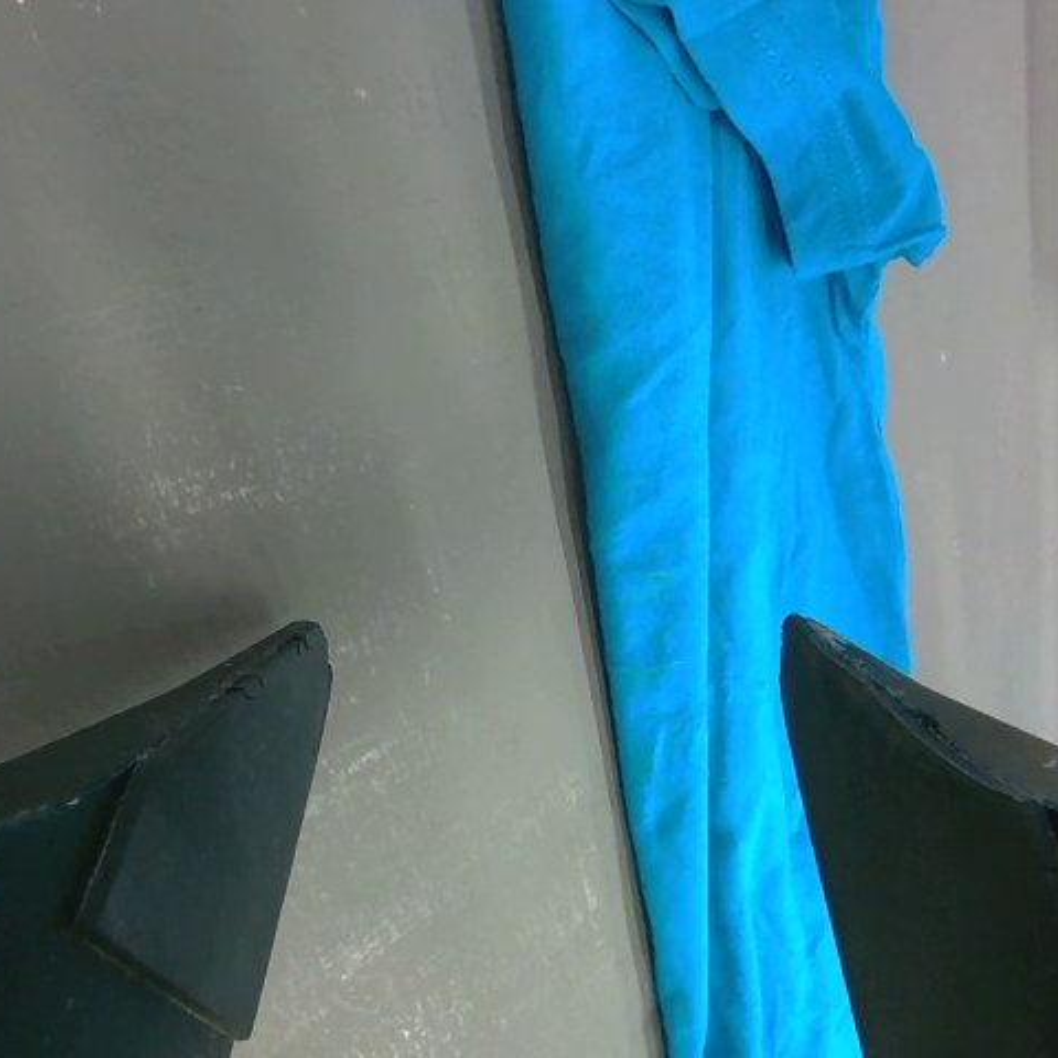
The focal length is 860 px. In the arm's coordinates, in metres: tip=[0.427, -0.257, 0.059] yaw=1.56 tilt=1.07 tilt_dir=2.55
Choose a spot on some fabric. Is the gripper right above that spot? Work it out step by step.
Fabric: at (732, 177)
Spot straight below the gripper: (418, 617)
Gap right in the picture ≈ 0.078 m
Gap up in the picture ≈ 0.103 m
Picture right, in the arm's axes = (cos(yaw), sin(yaw)) = (cos(1.56), sin(1.56)) = (0.011, 1.000)
Picture up, in the arm's axes = (-sin(yaw), cos(yaw)) = (-1.000, 0.011)
Move = gap right · picture right + gap up · picture up = 0.078 · (0.011, 1.000) + 0.103 · (-1.000, 0.011) = (-0.102, 0.079) m
Goal = tip + move = (0.427, -0.257) + (-0.102, 0.079) = (0.325, -0.178) m
Length of the move = √((-0.102)² + 0.079²) = 0.129 m
Lined up (within 0.02 m)? 0.129 ≥ 0.02, so no
